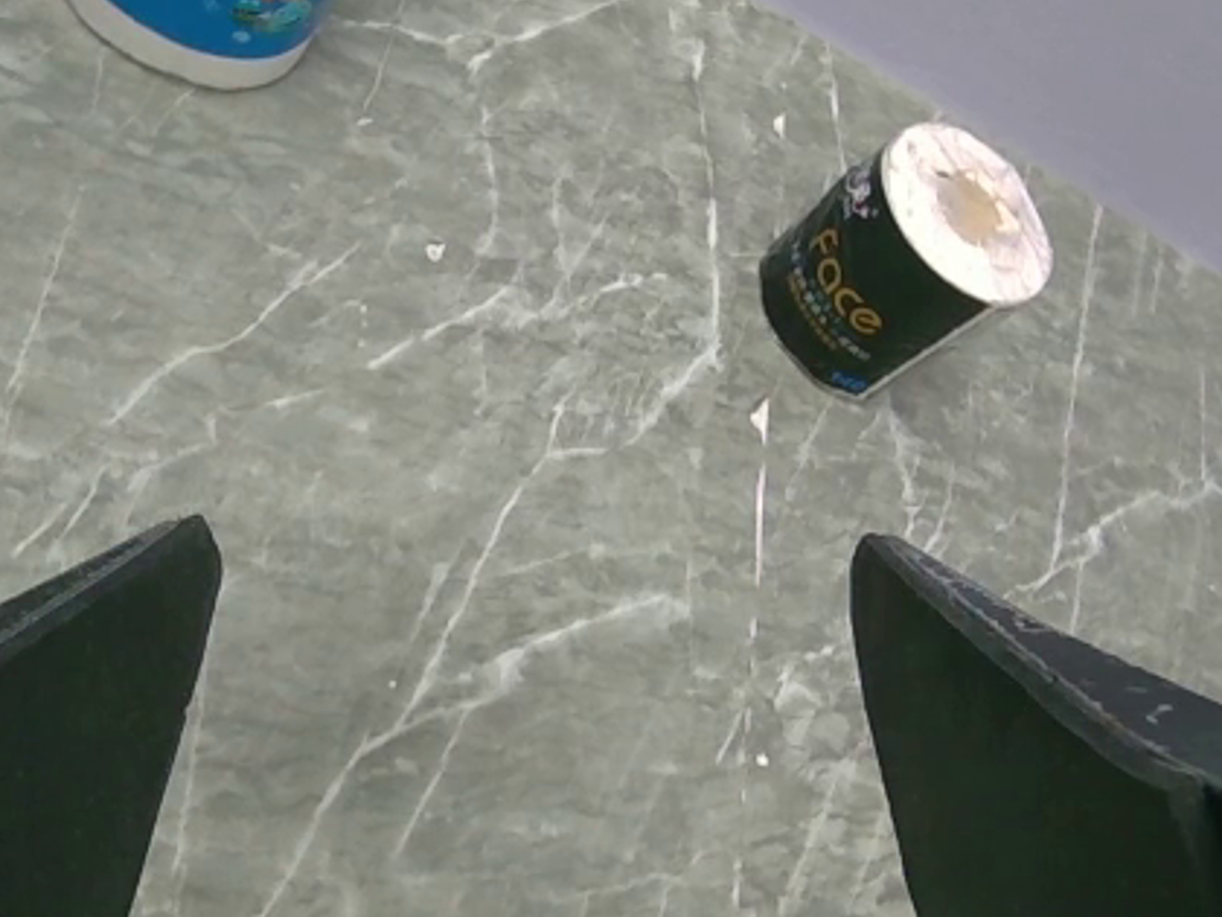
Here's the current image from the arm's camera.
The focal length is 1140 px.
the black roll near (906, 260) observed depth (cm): 50.4
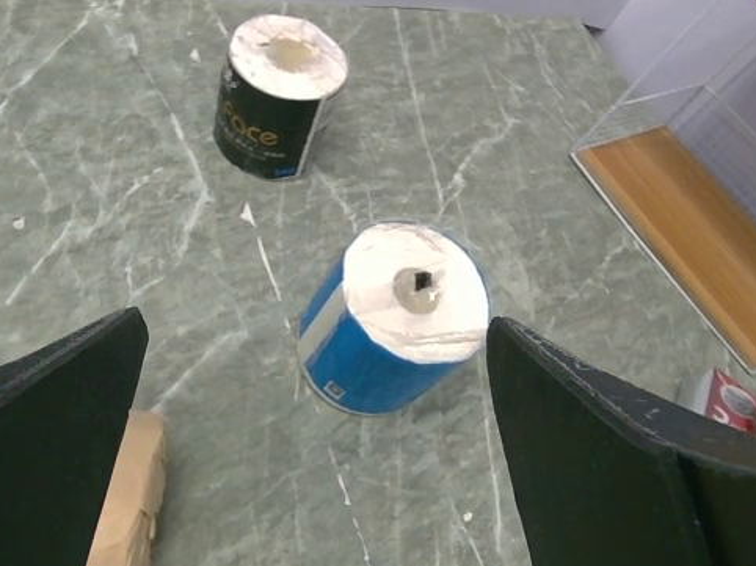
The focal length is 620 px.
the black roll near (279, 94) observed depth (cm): 47.3
